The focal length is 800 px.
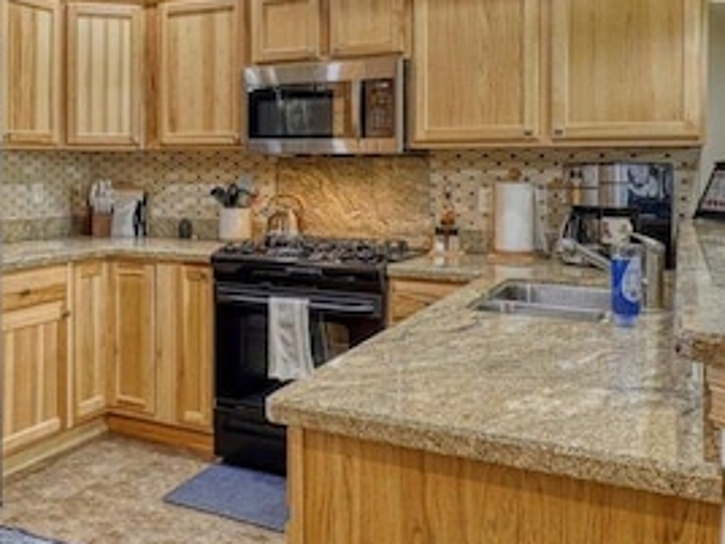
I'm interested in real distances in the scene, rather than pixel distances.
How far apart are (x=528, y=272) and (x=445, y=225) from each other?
549mm

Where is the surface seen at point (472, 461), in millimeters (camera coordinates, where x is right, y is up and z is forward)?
(160, -293, 1392)

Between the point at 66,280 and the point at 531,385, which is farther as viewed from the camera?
the point at 66,280

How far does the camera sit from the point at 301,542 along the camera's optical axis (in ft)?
4.93

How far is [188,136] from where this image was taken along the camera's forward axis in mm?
4061

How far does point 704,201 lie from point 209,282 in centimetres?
208

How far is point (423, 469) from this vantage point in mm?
1421

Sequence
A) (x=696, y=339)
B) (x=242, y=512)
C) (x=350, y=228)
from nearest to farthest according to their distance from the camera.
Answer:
(x=696, y=339) < (x=242, y=512) < (x=350, y=228)

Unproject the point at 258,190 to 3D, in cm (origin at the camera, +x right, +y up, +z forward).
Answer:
(-57, 44, 429)

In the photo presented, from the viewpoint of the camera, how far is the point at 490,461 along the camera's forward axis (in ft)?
4.46

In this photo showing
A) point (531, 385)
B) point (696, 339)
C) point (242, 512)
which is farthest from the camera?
point (242, 512)

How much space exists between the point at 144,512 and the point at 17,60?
2.12 m

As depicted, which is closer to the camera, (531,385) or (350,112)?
(531,385)

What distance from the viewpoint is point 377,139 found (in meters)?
3.72

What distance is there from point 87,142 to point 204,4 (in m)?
0.95

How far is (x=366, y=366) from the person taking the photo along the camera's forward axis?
1.73 meters

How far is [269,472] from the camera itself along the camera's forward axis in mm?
3719

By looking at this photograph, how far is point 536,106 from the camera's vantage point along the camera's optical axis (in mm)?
3543

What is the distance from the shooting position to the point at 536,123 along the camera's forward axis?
3.55 metres

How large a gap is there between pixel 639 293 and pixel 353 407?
1132mm

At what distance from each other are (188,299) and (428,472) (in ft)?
8.31

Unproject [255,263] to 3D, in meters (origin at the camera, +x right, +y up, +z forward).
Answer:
(-0.49, 0.04, 3.59)

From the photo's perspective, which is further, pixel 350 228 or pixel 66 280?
pixel 350 228
